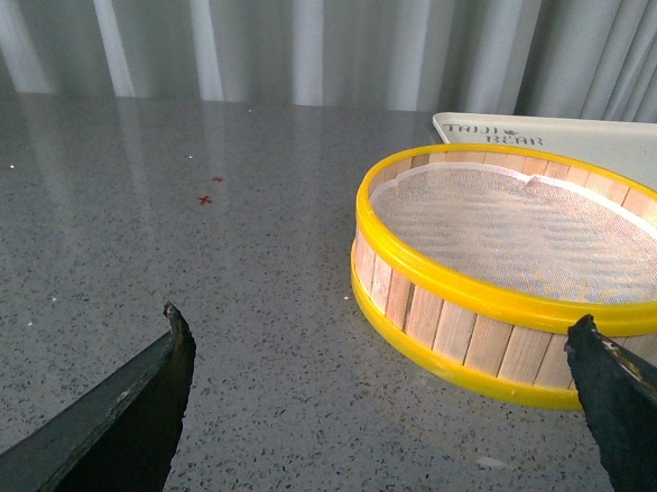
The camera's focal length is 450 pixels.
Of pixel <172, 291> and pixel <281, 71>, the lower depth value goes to pixel <172, 291>.
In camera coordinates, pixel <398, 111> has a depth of 0.72 metres.
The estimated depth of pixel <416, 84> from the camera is 0.67 metres.
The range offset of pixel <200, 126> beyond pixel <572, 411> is 0.39 metres.
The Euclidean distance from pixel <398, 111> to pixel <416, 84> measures 0.06 metres.
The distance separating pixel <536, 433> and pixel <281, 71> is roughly 0.63 metres.
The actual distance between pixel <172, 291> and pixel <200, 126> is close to 0.38 metres.
